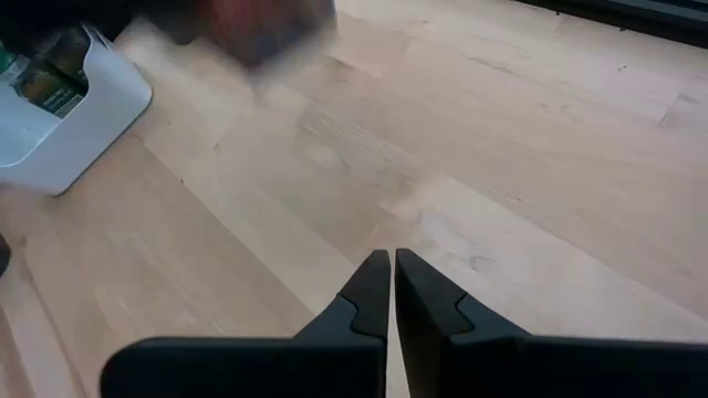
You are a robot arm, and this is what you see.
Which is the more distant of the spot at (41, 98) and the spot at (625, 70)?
The spot at (41, 98).
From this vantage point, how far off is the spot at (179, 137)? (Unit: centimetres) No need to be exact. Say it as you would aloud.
Thirty-eight centimetres.
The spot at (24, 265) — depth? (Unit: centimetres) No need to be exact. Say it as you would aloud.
Forty centimetres.
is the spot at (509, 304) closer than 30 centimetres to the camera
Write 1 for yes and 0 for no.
1
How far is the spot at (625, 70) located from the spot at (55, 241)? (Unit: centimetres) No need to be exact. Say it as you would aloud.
Fifty-six centimetres.
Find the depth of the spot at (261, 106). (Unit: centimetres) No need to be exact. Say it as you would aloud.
Thirty-six centimetres.
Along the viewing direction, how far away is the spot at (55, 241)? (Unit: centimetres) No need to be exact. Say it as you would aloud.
Forty centimetres.
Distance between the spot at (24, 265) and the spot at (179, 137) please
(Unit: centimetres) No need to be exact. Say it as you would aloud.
Twenty-four centimetres.
